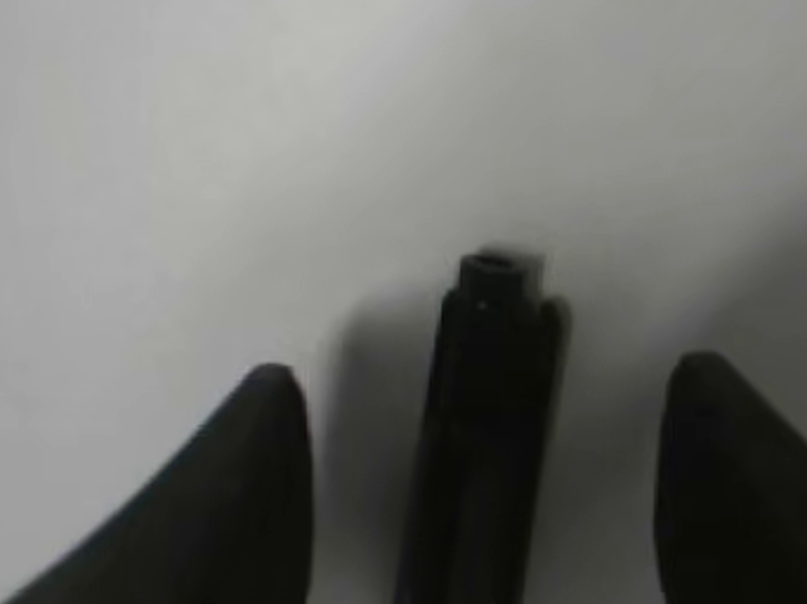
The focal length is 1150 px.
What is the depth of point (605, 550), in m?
0.138
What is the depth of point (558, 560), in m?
0.139
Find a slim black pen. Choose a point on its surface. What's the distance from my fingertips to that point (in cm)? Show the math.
Where the fingertips would meet: pixel (486, 452), depth: about 12.1 cm
Slim black pen: pixel (468, 515), depth: about 12.9 cm
Ahead = object depth - fingertip depth = 12.9 - 12.1 = 0.8 cm
Right of the fingertips: about -0.2 cm
Down from the fingertips: about 0.9 cm
Straight-line distance = sqrt(ahead^2 + right^2 + down^2) = sqrt(0.8^2 + (-0.2)^2 + 0.9^2) = 1.2 cm
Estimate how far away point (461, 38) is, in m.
0.129
